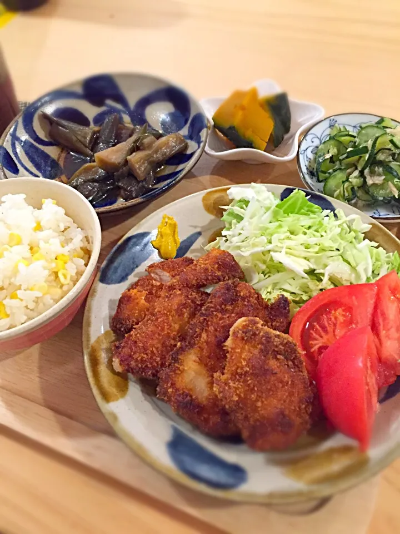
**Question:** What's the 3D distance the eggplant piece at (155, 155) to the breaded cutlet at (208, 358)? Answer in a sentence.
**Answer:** As the crow flies, the eggplant piece at (155, 155) to the breaded cutlet at (208, 358) is 19.3 cm.

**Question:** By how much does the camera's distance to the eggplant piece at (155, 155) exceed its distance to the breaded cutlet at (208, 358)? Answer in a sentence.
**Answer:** The extra depth of the eggplant piece at (155, 155) over the breaded cutlet at (208, 358) is 12.1 cm.

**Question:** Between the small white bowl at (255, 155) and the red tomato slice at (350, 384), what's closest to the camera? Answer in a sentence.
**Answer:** In this photo, of the small white bowl at (255, 155) and the red tomato slice at (350, 384), the one closer to the camera is the red tomato slice.

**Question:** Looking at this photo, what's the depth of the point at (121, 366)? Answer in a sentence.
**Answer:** Measured from the camera, the point at (121, 366) is 33.8 cm away.

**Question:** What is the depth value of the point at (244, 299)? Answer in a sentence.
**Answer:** The distance between the lens and the point at (244, 299) is 35.1 cm.

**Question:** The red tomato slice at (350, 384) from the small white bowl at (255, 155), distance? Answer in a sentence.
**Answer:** The straight-line distance between the red tomato slice at (350, 384) and the small white bowl at (255, 155) is 21.6 cm.

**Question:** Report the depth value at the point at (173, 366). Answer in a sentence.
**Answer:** The point at (173, 366) has a depth from the camera of 33.3 cm.

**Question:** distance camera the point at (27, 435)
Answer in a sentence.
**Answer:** Relative to the camera, the point at (27, 435) sits at a depth of 34.7 cm.

